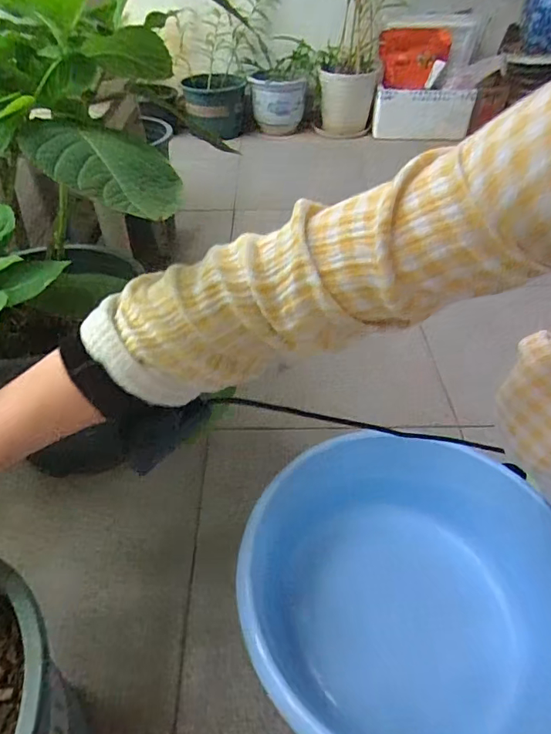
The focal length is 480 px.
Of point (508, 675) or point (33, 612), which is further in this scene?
point (508, 675)

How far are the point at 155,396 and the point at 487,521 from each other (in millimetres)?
420

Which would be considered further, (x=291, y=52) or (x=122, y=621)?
(x=291, y=52)

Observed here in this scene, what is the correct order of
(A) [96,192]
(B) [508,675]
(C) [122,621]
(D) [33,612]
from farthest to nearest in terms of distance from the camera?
(C) [122,621] → (B) [508,675] → (D) [33,612] → (A) [96,192]

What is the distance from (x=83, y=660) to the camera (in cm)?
52.7

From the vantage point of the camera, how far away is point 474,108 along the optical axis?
1536mm

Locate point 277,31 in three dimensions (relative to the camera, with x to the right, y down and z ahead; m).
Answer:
(0.006, -1.116, 1.606)

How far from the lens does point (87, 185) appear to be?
0.28 m

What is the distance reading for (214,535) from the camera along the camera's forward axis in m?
0.64

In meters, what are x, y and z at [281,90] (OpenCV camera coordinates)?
(0.019, -0.905, 1.583)

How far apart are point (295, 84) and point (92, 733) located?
1.72m

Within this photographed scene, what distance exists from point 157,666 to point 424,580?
12.16 inches

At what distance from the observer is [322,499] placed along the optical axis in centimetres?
56.9

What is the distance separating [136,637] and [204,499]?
0.18m

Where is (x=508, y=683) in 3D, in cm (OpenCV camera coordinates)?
(23.2, 31.5, 48.1)

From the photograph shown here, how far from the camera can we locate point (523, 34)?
1.33 metres

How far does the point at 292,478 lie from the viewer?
56.3cm

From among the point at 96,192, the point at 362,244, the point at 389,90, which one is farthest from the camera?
the point at 389,90

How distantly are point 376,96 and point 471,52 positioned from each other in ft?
1.04

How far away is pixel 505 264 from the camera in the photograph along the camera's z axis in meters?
0.23

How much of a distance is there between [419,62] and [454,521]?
1511mm

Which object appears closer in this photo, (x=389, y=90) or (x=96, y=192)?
(x=96, y=192)

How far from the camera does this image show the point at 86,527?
64.7 centimetres
